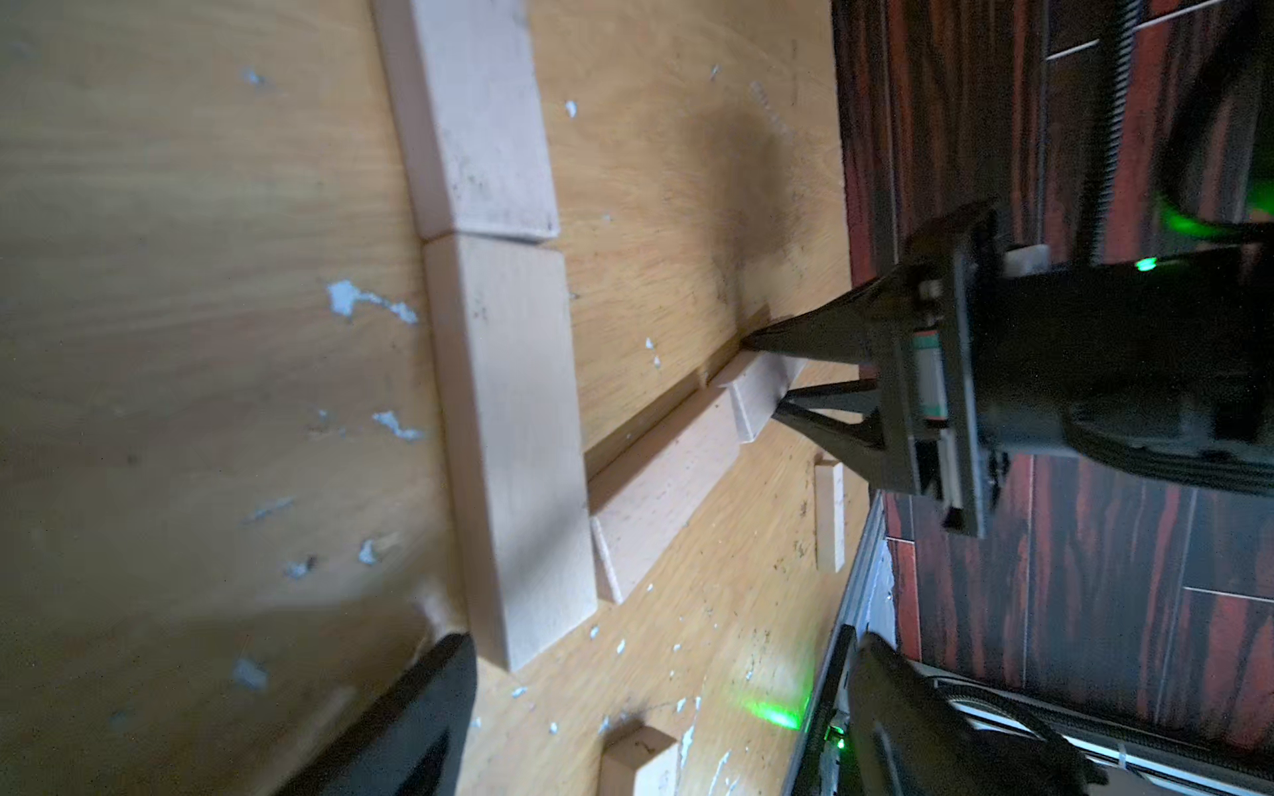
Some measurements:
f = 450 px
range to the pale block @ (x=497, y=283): 9.6 centimeters
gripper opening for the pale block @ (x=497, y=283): 3.1 centimeters
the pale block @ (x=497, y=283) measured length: 8.9 centimeters
